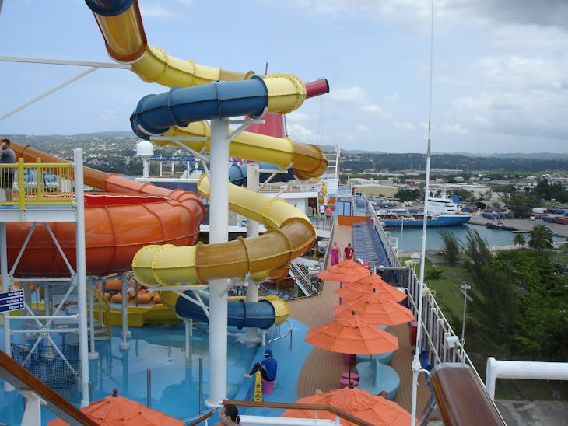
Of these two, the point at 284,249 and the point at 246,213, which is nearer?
the point at 284,249

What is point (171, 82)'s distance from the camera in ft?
30.5

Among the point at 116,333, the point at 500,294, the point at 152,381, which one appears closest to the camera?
the point at 152,381

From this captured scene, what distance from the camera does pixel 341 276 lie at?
45.2 ft

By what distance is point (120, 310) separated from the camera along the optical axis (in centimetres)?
1381

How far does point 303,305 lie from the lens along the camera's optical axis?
15930mm

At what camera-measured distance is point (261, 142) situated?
33.9 feet

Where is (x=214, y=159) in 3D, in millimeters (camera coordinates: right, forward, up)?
(-1155, 8453, 884)

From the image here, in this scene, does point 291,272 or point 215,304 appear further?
point 291,272

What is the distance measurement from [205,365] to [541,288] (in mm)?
20650

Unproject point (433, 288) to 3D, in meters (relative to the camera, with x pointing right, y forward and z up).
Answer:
(10.28, 35.16, -5.18)

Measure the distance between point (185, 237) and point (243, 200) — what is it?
59.4 inches

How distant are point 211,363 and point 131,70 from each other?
5.11m

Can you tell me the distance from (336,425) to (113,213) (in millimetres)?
5996

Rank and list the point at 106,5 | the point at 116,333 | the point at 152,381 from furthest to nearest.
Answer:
the point at 116,333 → the point at 152,381 → the point at 106,5

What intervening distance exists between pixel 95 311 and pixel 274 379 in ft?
18.2

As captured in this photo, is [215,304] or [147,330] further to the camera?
[147,330]

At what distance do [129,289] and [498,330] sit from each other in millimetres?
14290

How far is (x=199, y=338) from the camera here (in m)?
12.8

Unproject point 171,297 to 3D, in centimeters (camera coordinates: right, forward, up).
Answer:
(-242, 1098, -182)

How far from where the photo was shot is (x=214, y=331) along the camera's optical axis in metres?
8.78

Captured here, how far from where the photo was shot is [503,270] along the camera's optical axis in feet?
101

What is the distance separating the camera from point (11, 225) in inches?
359
